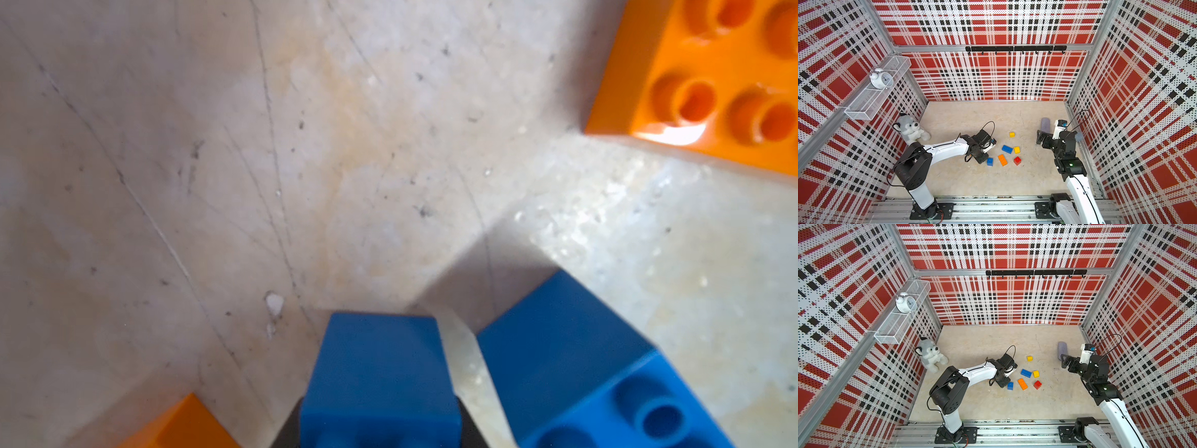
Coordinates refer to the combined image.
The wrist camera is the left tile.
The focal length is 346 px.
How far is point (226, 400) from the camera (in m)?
0.113
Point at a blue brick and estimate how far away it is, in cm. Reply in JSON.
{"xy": [379, 410], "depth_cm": 6.8}
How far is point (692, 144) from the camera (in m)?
0.073
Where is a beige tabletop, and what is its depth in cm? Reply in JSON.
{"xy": [146, 128], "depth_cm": 9.5}
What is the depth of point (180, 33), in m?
0.089
